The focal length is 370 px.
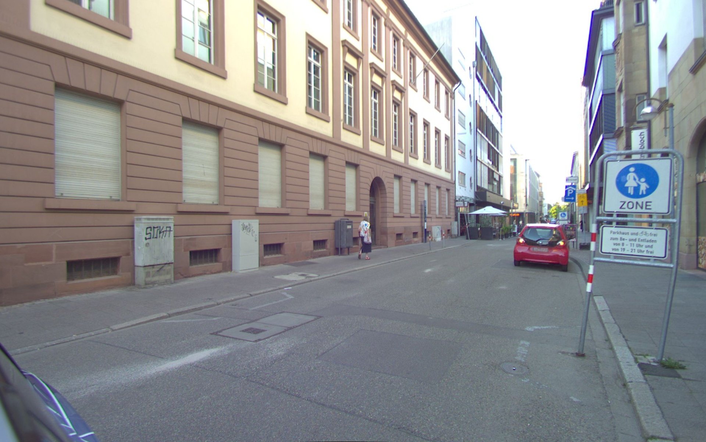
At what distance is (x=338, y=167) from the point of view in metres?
15.7

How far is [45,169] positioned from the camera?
682 cm

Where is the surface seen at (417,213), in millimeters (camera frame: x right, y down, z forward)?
(4624, -411, 24423)

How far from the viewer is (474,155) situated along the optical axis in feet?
131

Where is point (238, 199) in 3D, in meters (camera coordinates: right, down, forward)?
(-3.23, -0.59, 10.85)

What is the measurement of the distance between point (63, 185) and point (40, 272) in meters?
1.67

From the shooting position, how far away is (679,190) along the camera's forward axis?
3.79 meters

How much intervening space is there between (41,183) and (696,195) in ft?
31.7

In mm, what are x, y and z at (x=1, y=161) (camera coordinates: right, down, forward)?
(-5933, -965, 6283)

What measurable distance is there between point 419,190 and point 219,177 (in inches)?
649

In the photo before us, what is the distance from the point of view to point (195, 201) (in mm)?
9839

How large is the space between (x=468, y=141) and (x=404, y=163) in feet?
61.6

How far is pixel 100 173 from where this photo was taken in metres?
7.90

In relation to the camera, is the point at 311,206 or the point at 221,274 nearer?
the point at 221,274

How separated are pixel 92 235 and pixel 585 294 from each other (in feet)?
33.9

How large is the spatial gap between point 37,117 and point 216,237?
15.0 feet

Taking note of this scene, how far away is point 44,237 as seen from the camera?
22.4 ft

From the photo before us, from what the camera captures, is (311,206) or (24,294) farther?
(311,206)

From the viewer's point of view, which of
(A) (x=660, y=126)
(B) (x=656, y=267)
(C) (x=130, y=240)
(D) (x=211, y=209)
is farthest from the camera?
(A) (x=660, y=126)

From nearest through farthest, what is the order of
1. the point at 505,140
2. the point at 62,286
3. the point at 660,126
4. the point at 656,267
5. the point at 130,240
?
the point at 62,286 → the point at 130,240 → the point at 656,267 → the point at 660,126 → the point at 505,140

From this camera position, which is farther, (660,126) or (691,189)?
(660,126)

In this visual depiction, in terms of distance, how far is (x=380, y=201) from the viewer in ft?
66.3

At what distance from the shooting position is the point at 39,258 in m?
6.70
